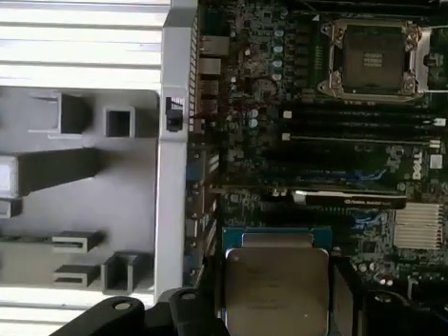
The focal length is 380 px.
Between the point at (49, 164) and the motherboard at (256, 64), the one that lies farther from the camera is the motherboard at (256, 64).
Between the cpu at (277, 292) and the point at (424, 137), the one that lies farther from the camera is the point at (424, 137).
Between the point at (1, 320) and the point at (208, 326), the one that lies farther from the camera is the point at (1, 320).
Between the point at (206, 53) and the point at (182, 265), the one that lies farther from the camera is the point at (206, 53).
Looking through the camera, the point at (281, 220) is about 36.8 cm away.
